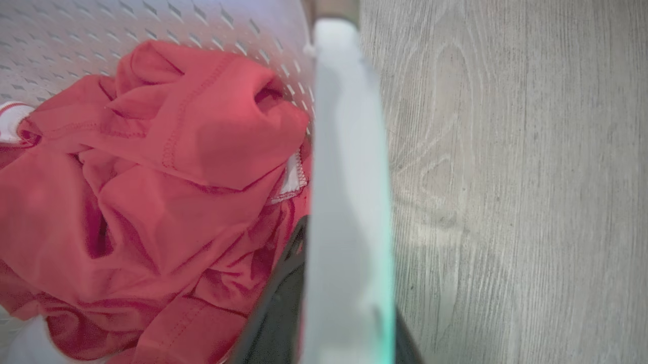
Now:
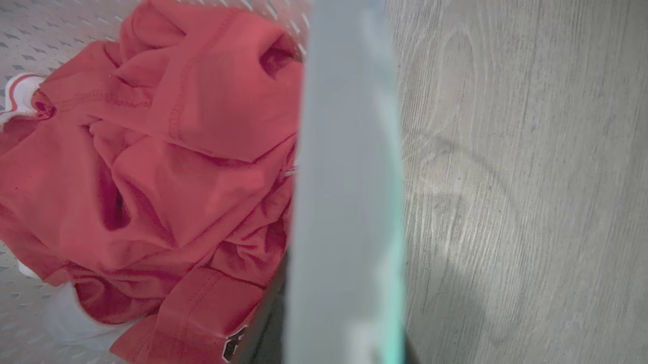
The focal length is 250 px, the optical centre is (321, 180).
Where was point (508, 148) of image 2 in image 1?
[512, 156]
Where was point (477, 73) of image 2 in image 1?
[472, 82]
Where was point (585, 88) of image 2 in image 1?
[582, 96]
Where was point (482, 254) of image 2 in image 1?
[497, 274]
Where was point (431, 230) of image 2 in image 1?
[438, 247]
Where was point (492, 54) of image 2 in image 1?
[485, 65]
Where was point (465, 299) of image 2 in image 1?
[483, 330]
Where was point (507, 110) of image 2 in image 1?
[506, 119]
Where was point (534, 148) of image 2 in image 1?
[540, 157]
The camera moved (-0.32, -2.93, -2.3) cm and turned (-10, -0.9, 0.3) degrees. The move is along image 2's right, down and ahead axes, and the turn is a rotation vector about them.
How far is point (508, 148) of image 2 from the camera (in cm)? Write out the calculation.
Same point in image 1: (512, 156)
Lens distortion: small
Without the rotation = (512, 156) rotated by (10, 0.9, -0.3) degrees = (525, 109)
Parallax in y = 109 - 148 = -39 px
Pixels from centre = 109 - 180 = -71 px
Depth = (focal length × move down - pixels from centre × move ahead) / parallax = (250 × (-2.93) - (-71) × (-2.3)) / (-39) = (-732.5 - 163.3) / (-39) = -895.8 / (-39) = 23.0 cm
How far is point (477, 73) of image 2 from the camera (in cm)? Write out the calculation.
Same point in image 1: (472, 82)
Lens distortion: small
Without the rotation = (472, 82) rotated by (10, 0.9, -0.3) degrees = (491, 25)
Parallax in y = 25 - 73 = -48 px
Pixels from centre = 25 - 180 = -155 px
Depth = (focal length × move down - pixels from centre × move ahead) / parallax = (250 × (-2.93) - (-155) × (-2.3)) / (-48) = (-732.5 - 356.5) / (-48) = -1089 / (-48) = 22.7 cm
